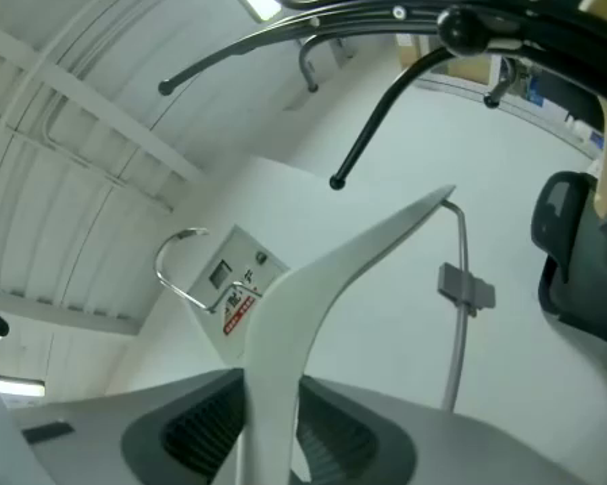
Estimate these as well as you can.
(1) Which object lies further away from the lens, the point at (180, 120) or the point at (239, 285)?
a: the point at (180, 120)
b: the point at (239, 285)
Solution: a
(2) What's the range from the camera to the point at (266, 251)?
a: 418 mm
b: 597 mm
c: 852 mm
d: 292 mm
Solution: c
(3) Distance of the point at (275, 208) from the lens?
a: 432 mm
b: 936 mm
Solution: b
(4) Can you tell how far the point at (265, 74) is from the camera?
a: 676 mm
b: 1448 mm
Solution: b
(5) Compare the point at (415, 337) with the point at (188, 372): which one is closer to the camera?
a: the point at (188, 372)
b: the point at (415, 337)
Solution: b
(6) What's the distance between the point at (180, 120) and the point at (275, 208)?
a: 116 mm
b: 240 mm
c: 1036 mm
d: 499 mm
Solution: c
